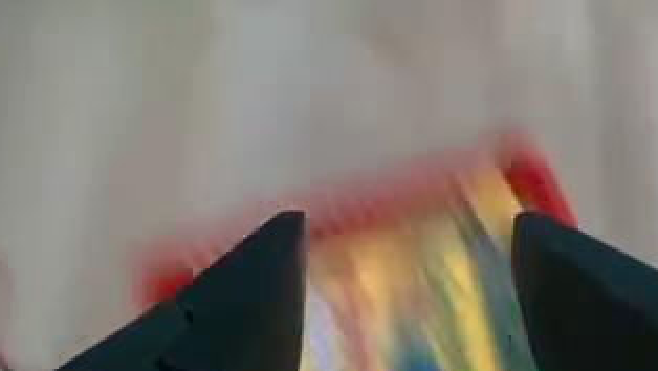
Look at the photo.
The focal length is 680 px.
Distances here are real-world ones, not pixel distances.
<question>how far away is the point at column 283, row 246 from the point at column 218, row 166
Reply in plain English.</question>
<answer>The Euclidean distance from the point at column 218, row 166 to the point at column 283, row 246 measures 23 cm.</answer>
<question>what depth is the point at column 600, row 170 at
Reply in plain English.</question>
<answer>In this image, the depth of the point at column 600, row 170 is roughly 31 cm.</answer>
<question>So which is further, the point at column 26, row 78 or the point at column 539, row 321? Reply in plain English.</question>
<answer>In terms of distance to the camera, between the point at column 26, row 78 and the point at column 539, row 321 the larger belongs to the point at column 26, row 78.</answer>
